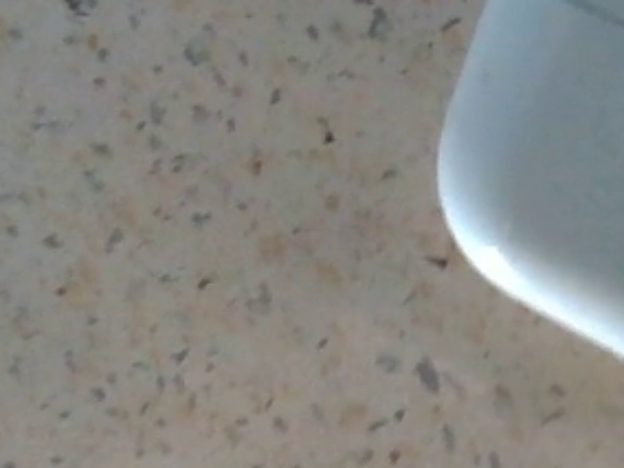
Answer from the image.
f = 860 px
The point at (x=607, y=343) and the point at (x=385, y=130) differ in depth, and the closer of them is the point at (x=607, y=343).
The point at (x=260, y=269) has a depth from the camera of 4.9 inches.
Of the point at (x=447, y=1) and the point at (x=185, y=332), the more distant from the viewpoint is the point at (x=185, y=332).
The direct distance between the point at (x=385, y=130) and the point at (x=185, y=332) works out to 1.9 inches.
The picture puts the point at (x=198, y=352) at a depth of 5.3 inches.
The distance from the camera to the point at (x=409, y=390) comes out to 4.5 inches.
From the point at (x=198, y=352) to the point at (x=260, y=269) it is 0.8 inches.
The estimated distance from the point at (x=607, y=343) to the point at (x=447, y=1) is 1.7 inches.
